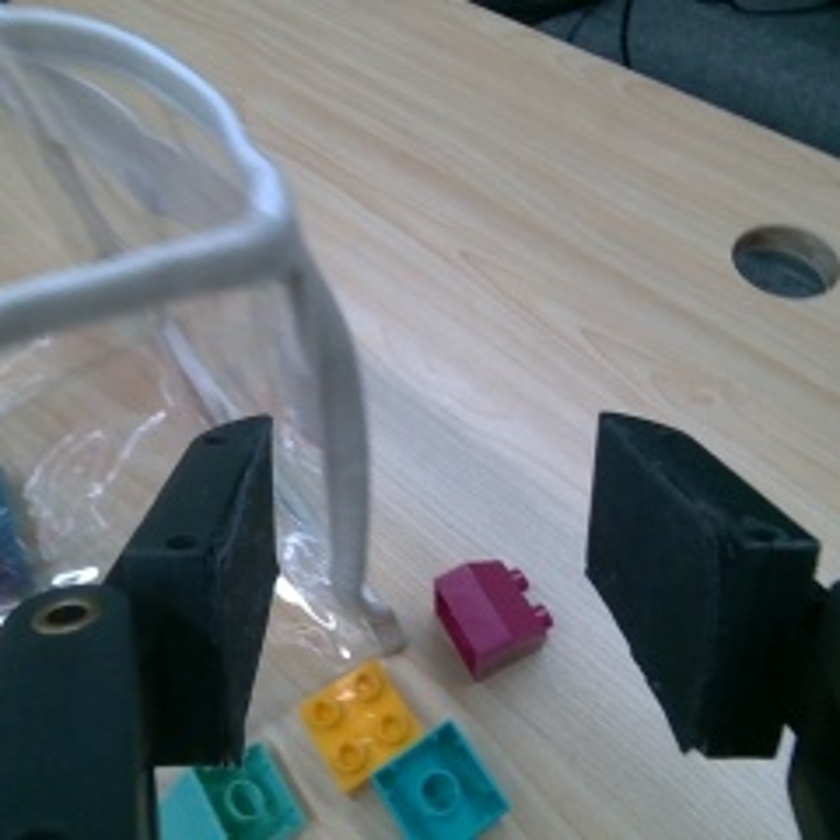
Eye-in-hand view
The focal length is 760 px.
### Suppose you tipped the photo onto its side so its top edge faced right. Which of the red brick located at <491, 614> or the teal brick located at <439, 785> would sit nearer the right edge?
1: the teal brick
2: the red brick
2

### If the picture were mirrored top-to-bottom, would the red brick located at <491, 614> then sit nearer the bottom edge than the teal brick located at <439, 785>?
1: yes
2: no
1

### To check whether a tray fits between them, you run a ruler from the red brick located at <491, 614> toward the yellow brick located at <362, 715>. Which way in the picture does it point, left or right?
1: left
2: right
1

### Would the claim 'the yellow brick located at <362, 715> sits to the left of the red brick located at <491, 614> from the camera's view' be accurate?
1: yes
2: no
1

